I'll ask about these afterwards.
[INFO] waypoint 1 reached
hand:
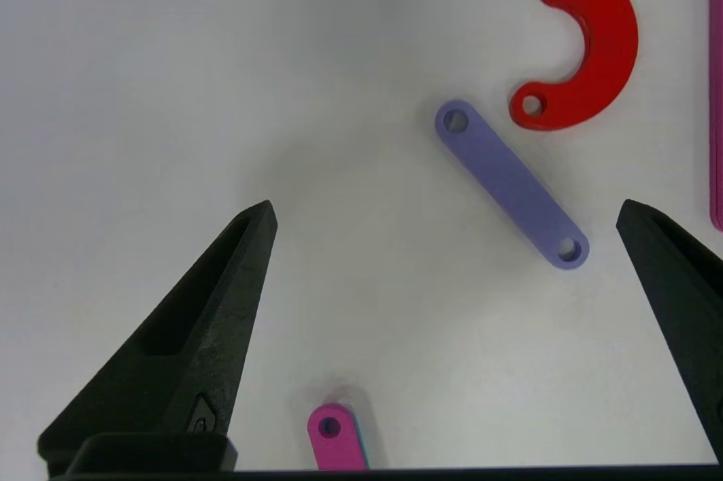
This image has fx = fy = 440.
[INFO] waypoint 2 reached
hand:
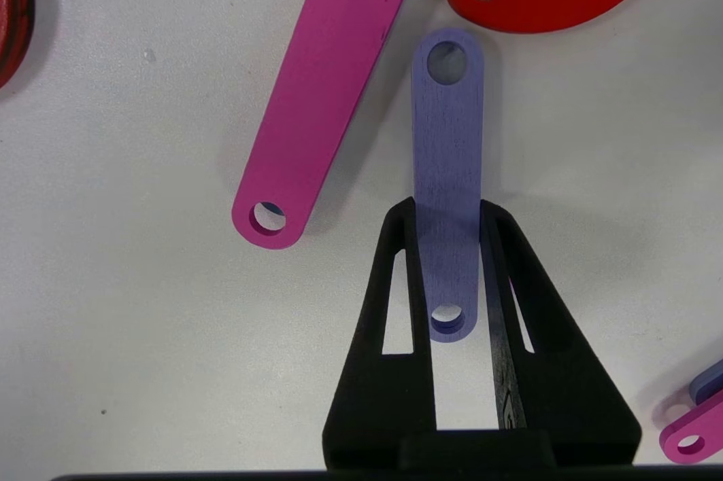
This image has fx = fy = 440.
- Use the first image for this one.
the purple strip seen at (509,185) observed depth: 18.1 cm
